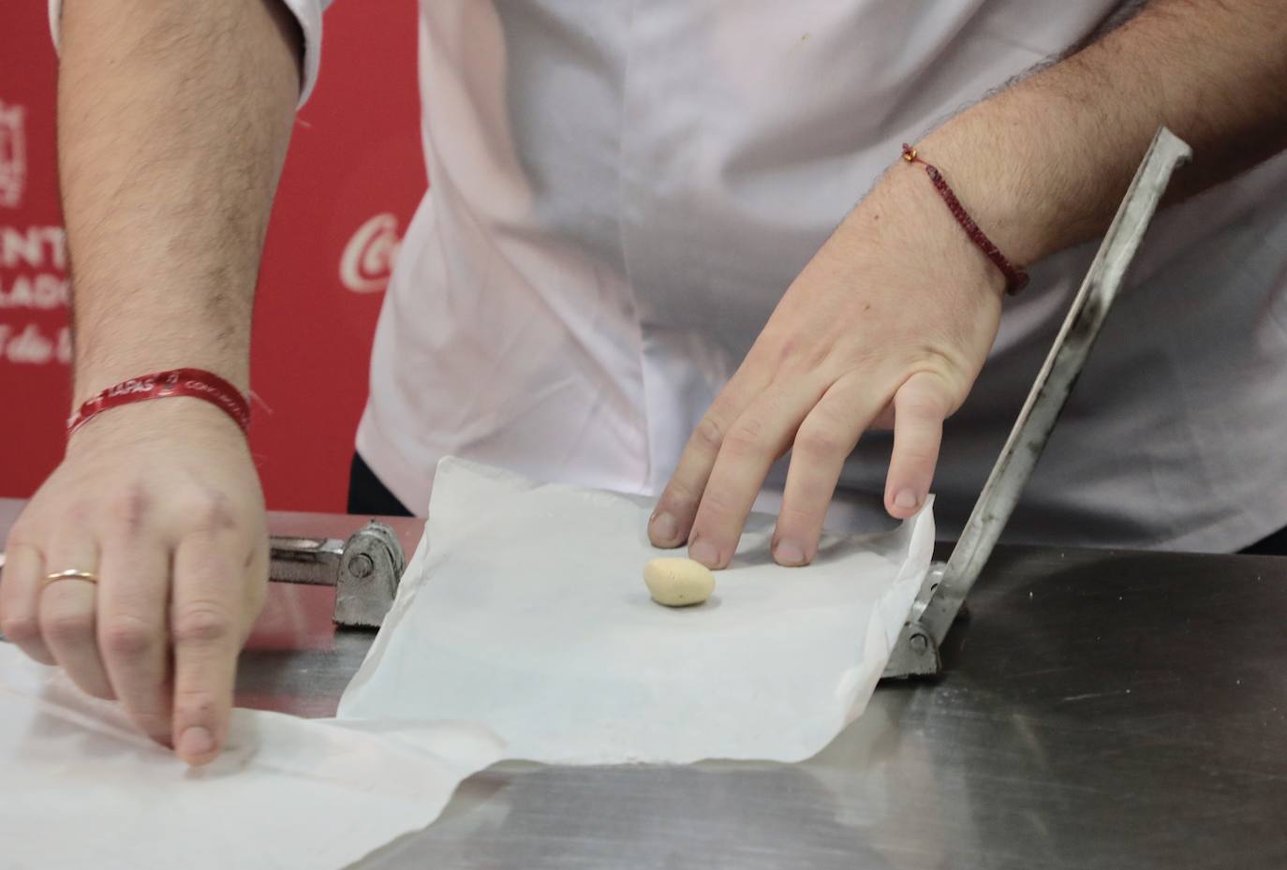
I need to know: is the metal clamp at x=1034, y=417 over 100 cm from the camera?
a) No
b) Yes
Answer:
a)
Does the red woven bracelet at x=165, y=390 fall at a range of less than 47 cm from the camera?
a) No
b) Yes
Answer:
a)
What distance is there between the spot at x=222, y=307 and the metal clamp at x=1034, y=417?
a) 73 cm
b) 34 cm
c) 16 cm
Answer:
b)
Depth of the white parchment paper at x=622, y=654 from the viewer?
a) 165 cm
b) 76 cm
c) 779 cm
d) 359 cm
Answer:
b)
Along the viewing direction, how far away is the spot at x=222, y=307?
a) 46 cm
b) 84 cm
c) 25 cm
d) 154 cm
Answer:
b)
Need the closer of the spot at x=63, y=627 and the spot at x=882, y=62 to the camera.
a) the spot at x=882, y=62
b) the spot at x=63, y=627
Answer:
b)
depth of the spot at x=553, y=379
a) 178 cm
b) 109 cm
c) 67 cm
Answer:
b)
